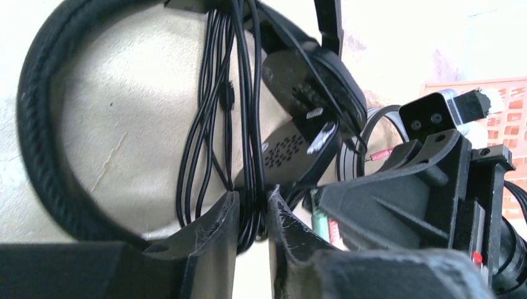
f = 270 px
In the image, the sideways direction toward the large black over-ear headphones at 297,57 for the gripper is right.
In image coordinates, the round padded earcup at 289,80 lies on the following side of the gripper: right.
